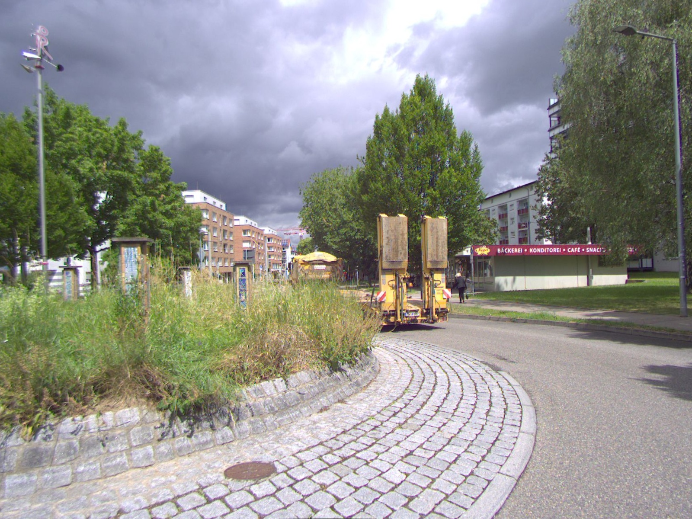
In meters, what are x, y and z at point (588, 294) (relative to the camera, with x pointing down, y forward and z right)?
(1.60, 20.50, 11.47)

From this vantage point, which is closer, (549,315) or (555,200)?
(549,315)

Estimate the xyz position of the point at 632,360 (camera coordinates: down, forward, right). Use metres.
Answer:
(1.69, 7.52, 4.96)

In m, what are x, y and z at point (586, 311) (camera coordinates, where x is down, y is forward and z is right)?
(1.72, 14.96, 8.30)

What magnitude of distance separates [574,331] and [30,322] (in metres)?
11.7

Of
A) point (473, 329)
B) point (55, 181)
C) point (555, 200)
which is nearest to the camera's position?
point (473, 329)

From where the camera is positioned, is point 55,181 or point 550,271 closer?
point 55,181

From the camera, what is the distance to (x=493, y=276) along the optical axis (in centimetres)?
3247

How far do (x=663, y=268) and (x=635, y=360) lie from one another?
40.2 meters

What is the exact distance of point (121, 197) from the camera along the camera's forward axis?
28003mm

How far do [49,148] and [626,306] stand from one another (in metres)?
32.3

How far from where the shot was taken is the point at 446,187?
19.2 meters

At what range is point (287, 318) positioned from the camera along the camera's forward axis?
16.7 feet

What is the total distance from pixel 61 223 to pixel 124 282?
1843 cm

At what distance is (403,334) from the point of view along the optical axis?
11.1 metres

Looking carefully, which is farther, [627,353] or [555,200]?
[555,200]

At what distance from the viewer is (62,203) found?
20631 millimetres

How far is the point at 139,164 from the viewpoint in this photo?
31032 mm

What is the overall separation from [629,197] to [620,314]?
502 cm

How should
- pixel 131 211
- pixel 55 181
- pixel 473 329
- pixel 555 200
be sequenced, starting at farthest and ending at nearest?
pixel 555 200
pixel 131 211
pixel 55 181
pixel 473 329

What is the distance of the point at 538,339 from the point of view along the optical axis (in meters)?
10.2

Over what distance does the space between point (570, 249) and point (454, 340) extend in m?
27.1

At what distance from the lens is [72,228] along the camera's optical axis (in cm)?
2131
